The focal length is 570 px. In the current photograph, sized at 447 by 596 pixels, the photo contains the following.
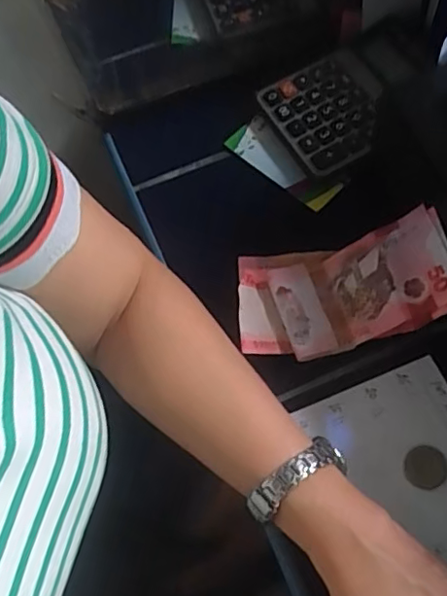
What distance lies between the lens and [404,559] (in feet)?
0.909

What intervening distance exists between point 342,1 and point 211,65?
0.134 m

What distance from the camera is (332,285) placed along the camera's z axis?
15.50 inches

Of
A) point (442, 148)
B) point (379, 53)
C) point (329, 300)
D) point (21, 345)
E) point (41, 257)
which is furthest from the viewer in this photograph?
point (379, 53)

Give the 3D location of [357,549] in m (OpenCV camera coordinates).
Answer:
(0.065, 0.122, 0.274)

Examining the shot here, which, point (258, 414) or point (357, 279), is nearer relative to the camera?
point (258, 414)

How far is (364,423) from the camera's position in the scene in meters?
0.360

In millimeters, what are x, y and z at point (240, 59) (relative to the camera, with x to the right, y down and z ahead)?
(15, -203, 489)

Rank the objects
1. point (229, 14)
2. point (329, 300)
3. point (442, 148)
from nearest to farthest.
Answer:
point (442, 148) → point (329, 300) → point (229, 14)

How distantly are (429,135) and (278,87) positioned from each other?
0.496 ft

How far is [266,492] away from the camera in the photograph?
29.6 centimetres

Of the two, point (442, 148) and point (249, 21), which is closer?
point (442, 148)

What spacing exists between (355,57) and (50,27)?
235mm

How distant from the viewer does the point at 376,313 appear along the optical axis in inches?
14.57

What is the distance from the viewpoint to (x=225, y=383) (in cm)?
32.8

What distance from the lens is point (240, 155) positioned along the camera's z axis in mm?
460

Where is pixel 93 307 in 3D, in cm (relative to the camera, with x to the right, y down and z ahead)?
(-7.3, 0.5, 32.8)

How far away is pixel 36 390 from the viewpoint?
0.854ft

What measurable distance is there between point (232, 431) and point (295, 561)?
0.273ft

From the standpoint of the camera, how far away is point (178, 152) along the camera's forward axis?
465 mm

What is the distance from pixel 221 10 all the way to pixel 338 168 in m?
0.201

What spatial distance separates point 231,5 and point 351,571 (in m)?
0.466

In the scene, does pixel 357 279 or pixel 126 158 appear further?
pixel 126 158
